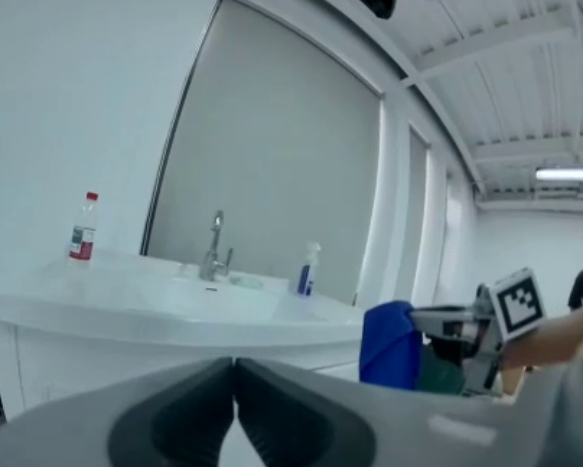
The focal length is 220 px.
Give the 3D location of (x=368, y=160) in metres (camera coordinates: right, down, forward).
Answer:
(0.617, -0.566, 1.724)

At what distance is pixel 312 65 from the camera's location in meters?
1.39

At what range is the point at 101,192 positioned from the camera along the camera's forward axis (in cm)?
56.7

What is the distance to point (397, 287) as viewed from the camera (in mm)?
2073

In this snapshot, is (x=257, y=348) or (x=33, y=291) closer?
(x=33, y=291)

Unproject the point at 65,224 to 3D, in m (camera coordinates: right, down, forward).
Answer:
(-0.757, -0.050, 0.489)

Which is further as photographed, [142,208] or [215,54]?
[215,54]

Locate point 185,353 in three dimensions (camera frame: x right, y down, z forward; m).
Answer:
(-0.180, 0.220, 0.323)

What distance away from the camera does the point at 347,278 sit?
1.60 m

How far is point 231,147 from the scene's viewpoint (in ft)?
3.38

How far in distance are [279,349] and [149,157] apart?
30.19 inches

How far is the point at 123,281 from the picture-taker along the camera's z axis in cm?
38.3

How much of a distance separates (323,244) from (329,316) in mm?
831

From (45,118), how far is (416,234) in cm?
287.6

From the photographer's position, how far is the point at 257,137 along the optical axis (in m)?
1.12

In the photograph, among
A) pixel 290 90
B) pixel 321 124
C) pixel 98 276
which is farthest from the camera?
pixel 321 124

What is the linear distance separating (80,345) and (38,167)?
710mm

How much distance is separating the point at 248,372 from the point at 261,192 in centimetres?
110.1

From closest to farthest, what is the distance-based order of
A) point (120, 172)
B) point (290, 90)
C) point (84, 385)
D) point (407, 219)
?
point (84, 385) → point (120, 172) → point (290, 90) → point (407, 219)

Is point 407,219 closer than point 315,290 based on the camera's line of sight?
No

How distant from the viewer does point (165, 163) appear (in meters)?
0.84

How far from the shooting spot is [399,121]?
69.16 inches

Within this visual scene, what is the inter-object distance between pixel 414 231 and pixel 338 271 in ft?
4.03
